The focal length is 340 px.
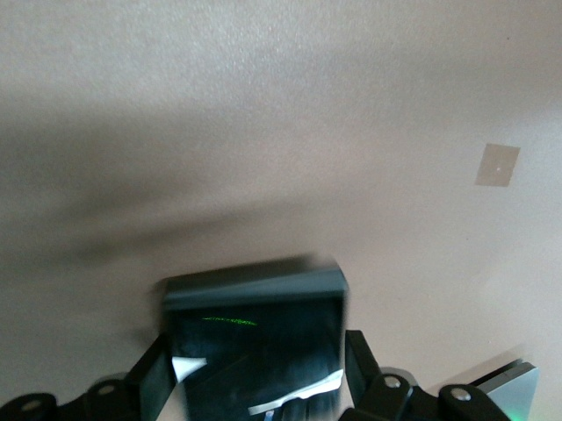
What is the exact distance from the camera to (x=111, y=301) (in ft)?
0.43

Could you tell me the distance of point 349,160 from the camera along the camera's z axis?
152 millimetres

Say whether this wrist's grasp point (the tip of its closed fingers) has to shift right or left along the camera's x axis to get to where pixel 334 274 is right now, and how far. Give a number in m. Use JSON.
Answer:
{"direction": "right", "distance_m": 0.031}

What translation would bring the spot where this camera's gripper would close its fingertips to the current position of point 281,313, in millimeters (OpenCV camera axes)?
(9, -24, -35)

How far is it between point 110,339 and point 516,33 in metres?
0.23

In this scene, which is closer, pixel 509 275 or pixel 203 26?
pixel 203 26

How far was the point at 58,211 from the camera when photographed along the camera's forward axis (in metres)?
0.12

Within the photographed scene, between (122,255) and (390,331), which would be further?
(390,331)

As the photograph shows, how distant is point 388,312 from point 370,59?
0.14 meters

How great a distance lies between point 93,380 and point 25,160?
92mm

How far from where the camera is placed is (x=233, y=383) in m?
0.14

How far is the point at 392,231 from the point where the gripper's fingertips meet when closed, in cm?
8.6

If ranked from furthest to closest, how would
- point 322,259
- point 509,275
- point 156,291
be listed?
1. point 509,275
2. point 322,259
3. point 156,291

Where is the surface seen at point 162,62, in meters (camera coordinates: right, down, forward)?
(-0.040, -0.050, 0.112)

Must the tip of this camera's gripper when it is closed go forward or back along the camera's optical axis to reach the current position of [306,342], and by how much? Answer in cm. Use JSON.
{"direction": "back", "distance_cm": 2.9}

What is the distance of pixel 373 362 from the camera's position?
12.3 cm

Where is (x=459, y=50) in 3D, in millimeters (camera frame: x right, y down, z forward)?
(81, -75, 155)

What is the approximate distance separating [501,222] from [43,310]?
240 millimetres

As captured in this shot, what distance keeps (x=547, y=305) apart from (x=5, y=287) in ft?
1.11

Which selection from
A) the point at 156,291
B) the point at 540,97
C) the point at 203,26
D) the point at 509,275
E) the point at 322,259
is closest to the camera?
the point at 203,26

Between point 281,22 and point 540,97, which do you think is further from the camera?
point 540,97

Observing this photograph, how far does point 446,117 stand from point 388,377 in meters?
0.12

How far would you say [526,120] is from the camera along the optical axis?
187mm

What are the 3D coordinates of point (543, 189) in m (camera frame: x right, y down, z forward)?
(0.164, -0.016, 0.213)

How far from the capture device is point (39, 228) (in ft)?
0.38

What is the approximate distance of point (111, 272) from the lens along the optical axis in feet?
0.42

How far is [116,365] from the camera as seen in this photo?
14.2 cm
